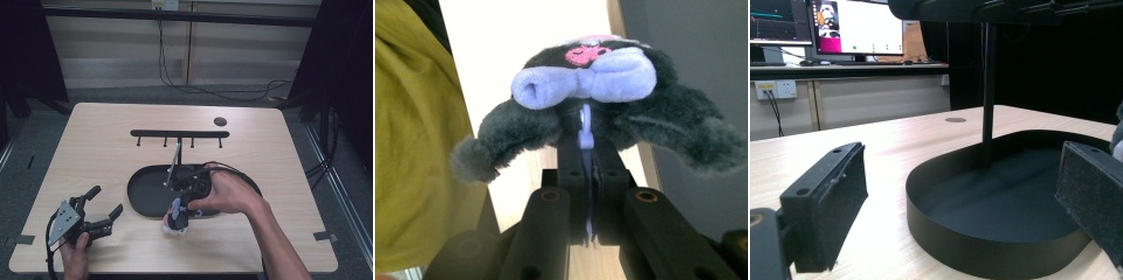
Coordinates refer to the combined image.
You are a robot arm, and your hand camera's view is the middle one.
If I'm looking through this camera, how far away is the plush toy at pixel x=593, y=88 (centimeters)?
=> About 8.7 centimeters
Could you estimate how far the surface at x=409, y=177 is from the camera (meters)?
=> About 0.280 meters
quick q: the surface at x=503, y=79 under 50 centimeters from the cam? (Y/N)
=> Y
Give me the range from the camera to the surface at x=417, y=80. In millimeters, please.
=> About 254 millimeters
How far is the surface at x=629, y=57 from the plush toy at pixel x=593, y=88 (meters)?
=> About 0.015 meters
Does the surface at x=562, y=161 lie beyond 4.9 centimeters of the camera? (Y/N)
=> Y
